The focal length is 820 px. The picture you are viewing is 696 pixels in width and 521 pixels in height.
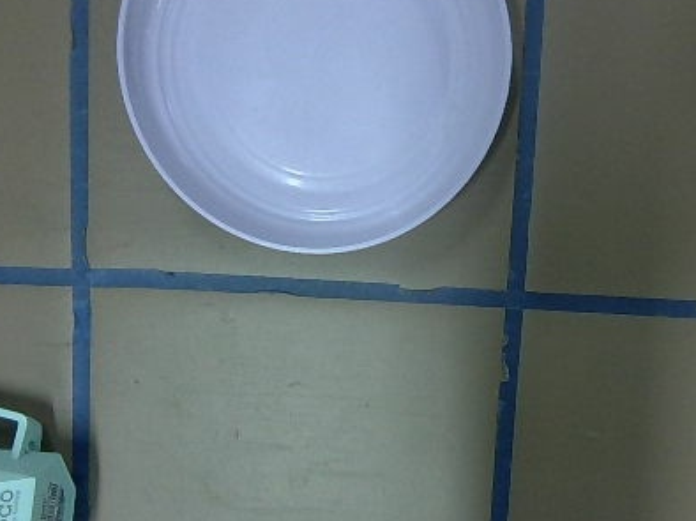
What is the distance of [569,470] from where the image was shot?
1.470ft

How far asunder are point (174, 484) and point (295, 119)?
0.718 feet

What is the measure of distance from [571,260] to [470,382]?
88mm

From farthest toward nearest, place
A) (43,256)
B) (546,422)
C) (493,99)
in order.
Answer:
(43,256) → (546,422) → (493,99)

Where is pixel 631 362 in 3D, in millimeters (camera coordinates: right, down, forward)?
(157, 57, 440)

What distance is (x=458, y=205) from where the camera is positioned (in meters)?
0.45

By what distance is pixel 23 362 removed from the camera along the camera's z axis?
48.3cm

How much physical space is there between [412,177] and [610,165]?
107 mm

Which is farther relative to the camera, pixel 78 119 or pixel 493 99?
pixel 78 119

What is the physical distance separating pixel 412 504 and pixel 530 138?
0.22 metres

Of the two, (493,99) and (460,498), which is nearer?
(493,99)

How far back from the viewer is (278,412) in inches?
18.38

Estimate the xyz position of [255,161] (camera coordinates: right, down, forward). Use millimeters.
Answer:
(-49, -53, 452)

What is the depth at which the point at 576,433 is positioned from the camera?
44.6 cm

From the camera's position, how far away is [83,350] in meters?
0.48

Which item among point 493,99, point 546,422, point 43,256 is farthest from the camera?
point 43,256

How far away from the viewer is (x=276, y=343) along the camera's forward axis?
1.524 ft

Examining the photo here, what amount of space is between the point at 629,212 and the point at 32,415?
35.5 cm

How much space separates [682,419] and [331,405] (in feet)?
0.65

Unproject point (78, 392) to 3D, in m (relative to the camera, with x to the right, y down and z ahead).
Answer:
(-0.152, 0.076, 0.480)

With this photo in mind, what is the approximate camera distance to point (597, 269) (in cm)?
44.0

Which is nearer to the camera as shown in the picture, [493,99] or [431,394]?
[493,99]

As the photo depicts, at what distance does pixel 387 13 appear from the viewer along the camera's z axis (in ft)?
1.44
